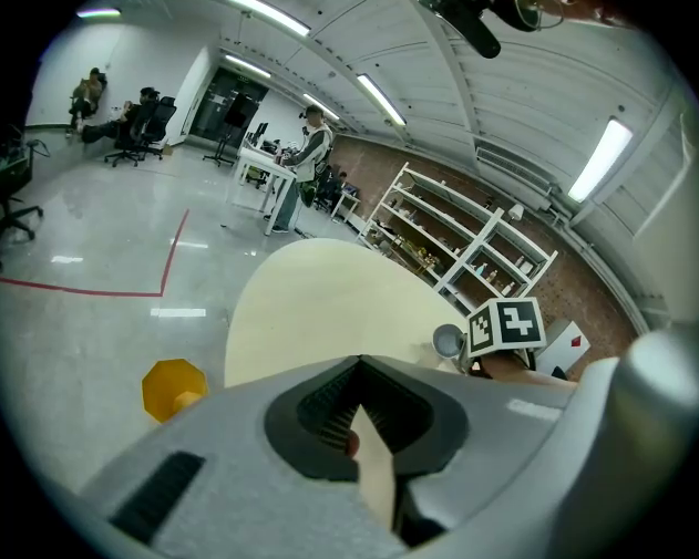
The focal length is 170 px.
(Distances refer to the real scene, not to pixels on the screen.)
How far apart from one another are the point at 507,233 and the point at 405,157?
306.1cm

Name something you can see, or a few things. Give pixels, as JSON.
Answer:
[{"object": "bin", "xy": [173, 389]}]

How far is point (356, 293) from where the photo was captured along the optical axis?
389 millimetres

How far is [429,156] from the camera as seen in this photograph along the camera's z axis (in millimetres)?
3023

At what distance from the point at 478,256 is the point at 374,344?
3.141m

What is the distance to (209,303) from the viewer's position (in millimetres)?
857

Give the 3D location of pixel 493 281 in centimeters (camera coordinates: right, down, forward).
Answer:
(210.8, 4.6, 198.0)

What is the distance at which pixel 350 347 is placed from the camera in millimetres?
254

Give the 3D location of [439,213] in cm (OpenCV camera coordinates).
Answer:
(147.1, -109.4, 242.0)

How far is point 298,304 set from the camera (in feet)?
0.870

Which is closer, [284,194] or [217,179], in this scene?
[284,194]

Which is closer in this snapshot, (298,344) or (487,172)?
(298,344)

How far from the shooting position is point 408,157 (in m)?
3.470

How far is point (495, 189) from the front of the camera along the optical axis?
7.042 ft

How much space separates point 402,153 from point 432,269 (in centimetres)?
329.9

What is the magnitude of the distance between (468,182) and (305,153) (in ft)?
10.204

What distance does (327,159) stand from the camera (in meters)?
1.798

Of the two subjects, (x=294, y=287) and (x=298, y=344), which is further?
(x=294, y=287)
